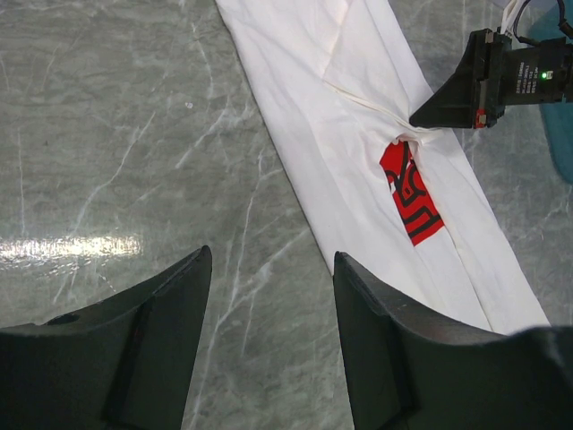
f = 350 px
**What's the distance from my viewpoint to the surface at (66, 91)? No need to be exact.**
Roughly 12 in

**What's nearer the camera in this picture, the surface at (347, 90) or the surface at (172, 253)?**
The surface at (172, 253)

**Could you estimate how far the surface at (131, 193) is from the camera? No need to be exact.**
Roughly 12 in

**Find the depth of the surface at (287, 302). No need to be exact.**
Roughly 14 in

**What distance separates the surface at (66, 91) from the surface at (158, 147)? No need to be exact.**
Roughly 3 in

